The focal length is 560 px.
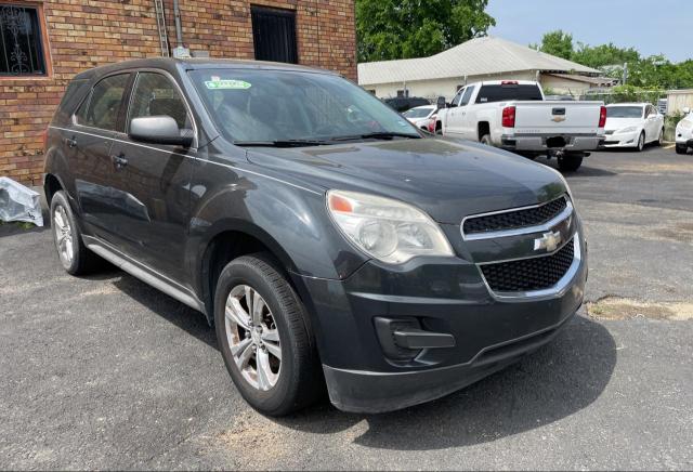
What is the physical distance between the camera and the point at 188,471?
2379mm

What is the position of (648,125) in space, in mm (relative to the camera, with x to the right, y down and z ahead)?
(9660, -3555, 17938)

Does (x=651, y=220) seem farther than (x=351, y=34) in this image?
No

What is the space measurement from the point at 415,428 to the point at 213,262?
1347mm

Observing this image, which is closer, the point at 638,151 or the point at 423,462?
the point at 423,462

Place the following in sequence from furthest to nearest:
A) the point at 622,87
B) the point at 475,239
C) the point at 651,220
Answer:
the point at 622,87, the point at 651,220, the point at 475,239

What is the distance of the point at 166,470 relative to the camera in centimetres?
239

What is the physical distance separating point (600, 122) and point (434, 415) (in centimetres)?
973

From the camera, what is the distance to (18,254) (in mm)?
5840

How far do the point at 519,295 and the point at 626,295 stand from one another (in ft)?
7.83

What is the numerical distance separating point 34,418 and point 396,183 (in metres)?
2.15

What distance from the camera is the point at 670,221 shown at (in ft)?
23.0

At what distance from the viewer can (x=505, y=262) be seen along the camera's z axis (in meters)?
2.44

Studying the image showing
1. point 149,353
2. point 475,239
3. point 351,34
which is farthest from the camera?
point 351,34

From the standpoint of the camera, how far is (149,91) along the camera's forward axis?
374 centimetres

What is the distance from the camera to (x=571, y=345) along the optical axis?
11.4 feet

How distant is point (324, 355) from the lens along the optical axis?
2.40 meters

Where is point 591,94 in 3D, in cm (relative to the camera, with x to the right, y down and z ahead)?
(1114, -642, 2544)

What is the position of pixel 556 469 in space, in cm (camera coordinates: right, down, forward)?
(88, 98, 234)

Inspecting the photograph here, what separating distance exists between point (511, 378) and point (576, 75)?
147 feet

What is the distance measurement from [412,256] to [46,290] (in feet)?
12.2

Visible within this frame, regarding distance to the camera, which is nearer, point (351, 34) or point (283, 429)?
point (283, 429)

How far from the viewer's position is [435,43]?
5288cm
